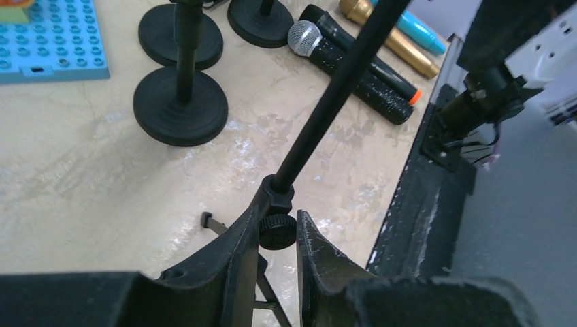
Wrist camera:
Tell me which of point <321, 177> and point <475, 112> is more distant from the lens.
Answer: point <475, 112>
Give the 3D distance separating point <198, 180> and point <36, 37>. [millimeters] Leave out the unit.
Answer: 230
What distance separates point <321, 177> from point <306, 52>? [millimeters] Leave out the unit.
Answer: 201
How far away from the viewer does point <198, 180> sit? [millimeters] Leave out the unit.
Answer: 333
